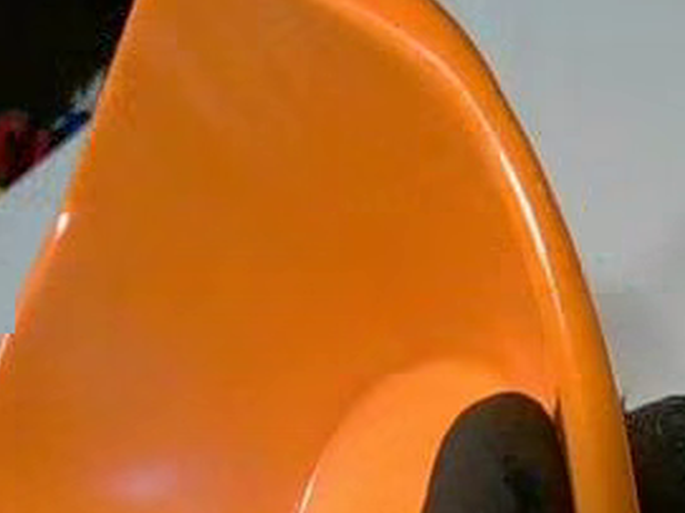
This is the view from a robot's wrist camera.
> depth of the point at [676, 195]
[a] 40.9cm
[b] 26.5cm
b
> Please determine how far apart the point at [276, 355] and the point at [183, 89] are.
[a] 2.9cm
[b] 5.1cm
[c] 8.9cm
b
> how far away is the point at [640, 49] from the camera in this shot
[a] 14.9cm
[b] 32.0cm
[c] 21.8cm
b
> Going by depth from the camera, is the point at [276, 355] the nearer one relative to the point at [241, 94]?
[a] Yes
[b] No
b
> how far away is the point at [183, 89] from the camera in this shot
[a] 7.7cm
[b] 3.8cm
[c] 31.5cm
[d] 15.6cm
d
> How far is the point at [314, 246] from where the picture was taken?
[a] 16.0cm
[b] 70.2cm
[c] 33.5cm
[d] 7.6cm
a
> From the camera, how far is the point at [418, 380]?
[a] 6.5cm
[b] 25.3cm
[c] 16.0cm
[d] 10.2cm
c
